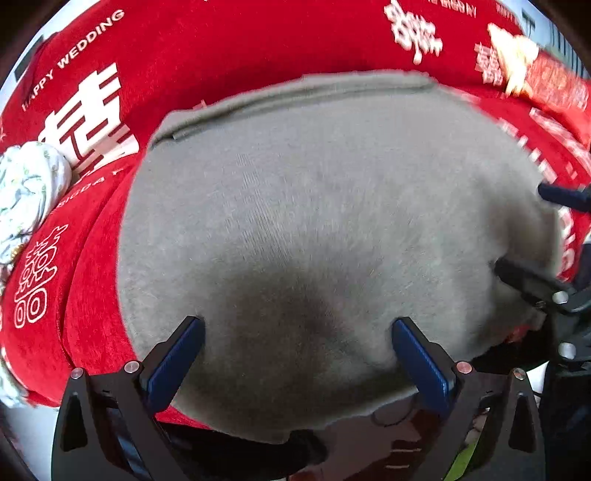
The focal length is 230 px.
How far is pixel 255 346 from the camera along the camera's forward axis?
0.334 ft

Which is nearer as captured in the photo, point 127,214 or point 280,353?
point 280,353

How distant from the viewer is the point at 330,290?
0.359 feet

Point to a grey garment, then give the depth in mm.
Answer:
(314,222), 129 mm

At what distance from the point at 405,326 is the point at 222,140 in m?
0.21

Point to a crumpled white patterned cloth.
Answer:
(26, 185)

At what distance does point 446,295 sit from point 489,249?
5.2 cm

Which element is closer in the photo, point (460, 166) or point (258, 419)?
point (258, 419)

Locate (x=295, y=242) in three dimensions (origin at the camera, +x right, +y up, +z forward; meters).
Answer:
(-0.001, 0.005, 0.124)

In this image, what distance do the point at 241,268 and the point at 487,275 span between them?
145 mm

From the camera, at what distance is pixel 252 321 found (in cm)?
10.7

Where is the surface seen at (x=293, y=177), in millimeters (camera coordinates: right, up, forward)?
(-3, 51, 148)

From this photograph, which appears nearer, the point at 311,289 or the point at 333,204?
the point at 311,289

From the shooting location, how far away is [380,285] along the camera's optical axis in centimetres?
10.8

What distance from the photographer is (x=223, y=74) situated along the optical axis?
13.70 inches

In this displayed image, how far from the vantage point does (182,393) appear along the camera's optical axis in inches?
3.72

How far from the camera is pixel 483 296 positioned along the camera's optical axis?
97mm

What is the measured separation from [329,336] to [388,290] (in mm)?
37

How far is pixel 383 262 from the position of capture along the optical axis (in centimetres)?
11.3
